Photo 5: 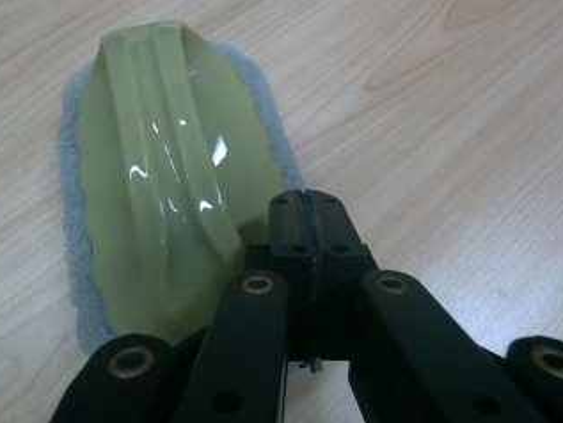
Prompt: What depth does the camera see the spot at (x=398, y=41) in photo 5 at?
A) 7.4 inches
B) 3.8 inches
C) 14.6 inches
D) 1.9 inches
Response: A

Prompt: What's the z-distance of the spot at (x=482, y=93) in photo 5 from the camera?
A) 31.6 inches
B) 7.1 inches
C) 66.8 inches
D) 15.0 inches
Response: B

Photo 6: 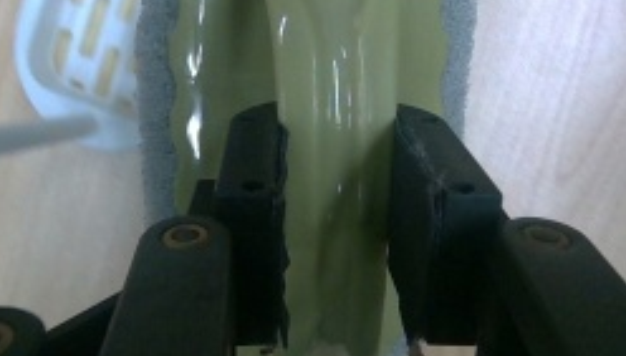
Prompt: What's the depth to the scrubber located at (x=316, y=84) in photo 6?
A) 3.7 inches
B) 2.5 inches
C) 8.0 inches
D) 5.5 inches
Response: A

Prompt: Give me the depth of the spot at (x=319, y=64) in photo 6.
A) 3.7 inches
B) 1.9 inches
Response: A

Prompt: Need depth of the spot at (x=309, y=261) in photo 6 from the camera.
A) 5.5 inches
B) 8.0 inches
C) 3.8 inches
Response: C

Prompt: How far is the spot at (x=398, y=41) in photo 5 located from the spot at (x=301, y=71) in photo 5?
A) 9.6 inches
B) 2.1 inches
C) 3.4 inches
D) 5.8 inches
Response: B

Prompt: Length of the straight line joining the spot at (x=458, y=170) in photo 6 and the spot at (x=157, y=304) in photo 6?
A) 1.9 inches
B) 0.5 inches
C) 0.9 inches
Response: A

